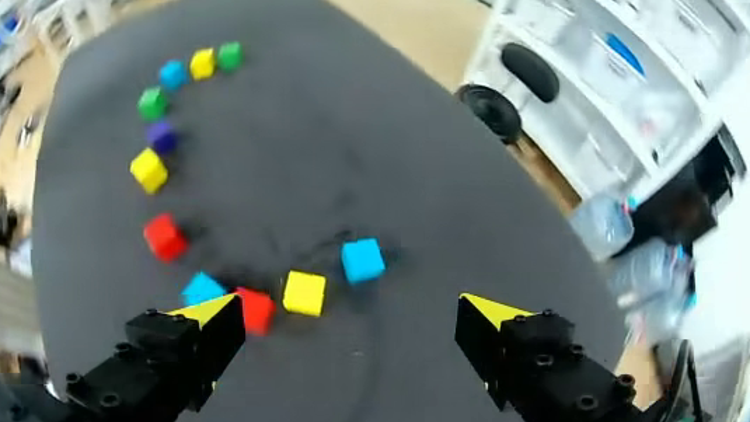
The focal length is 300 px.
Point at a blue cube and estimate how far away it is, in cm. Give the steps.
Location: (362, 257)
Endpoints: (358, 240), (367, 280)
Size in the image = sqrt((367 - 358)^2 + (280 - 240)^2) = 41 px
Real size ≈ 3.6 cm
Depth = focal length * real size / size in the image = 300 * 3.6 / 41 = 26.3 cm
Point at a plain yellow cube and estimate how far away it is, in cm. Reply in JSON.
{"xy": [203, 58], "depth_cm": 37.6}
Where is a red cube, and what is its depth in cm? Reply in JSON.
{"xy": [163, 236], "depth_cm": 23.2}
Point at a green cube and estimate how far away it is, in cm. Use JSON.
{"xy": [153, 100], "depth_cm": 31.9}
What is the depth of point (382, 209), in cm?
31.7
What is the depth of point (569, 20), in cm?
92.7
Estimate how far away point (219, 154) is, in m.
0.323
